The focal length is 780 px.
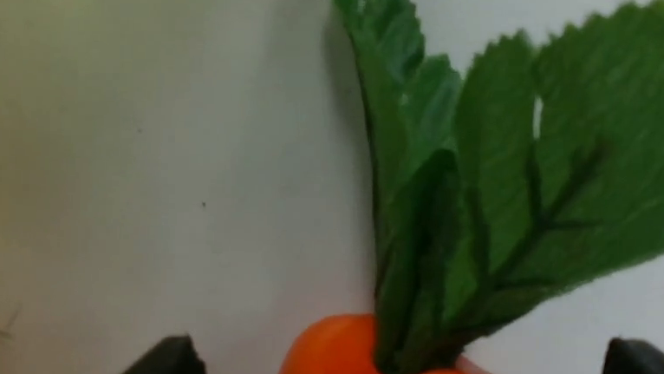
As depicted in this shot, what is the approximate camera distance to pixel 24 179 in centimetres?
15.1

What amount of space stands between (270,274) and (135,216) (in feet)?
0.091

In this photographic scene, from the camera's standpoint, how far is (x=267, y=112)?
15.1 centimetres

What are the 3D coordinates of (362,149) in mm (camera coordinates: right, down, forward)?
(6, -7, 153)

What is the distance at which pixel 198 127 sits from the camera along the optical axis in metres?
0.151

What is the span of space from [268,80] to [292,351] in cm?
5.1

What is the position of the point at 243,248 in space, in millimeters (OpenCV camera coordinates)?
(-17, 12, 153)

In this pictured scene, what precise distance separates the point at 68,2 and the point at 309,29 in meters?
0.044

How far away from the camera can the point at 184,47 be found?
0.150 m

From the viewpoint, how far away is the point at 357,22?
147 millimetres

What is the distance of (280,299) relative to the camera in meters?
0.154

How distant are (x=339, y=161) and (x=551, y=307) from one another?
5.3 centimetres

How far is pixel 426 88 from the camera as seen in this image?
145mm

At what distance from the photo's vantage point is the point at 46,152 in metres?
0.151

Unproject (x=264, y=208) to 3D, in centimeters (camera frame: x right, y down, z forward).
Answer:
(-1.3, 0.4, 15.2)

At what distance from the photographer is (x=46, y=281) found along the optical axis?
152mm

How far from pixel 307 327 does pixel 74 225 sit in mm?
48

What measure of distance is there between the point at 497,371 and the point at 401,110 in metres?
0.059
